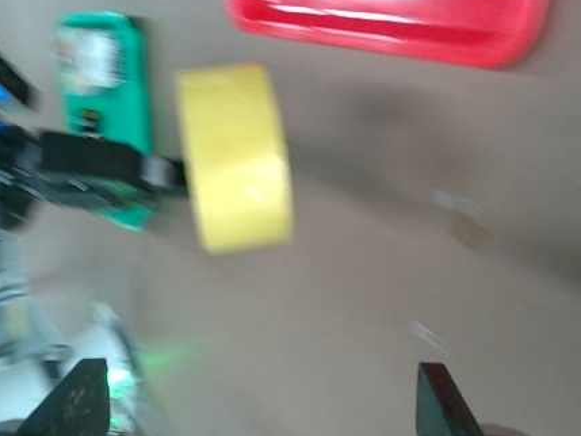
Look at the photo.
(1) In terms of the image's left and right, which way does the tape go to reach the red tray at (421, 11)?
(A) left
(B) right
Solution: B
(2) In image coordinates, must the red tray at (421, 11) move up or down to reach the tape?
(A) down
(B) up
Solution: A
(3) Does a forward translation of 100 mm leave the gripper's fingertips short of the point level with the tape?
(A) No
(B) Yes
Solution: B
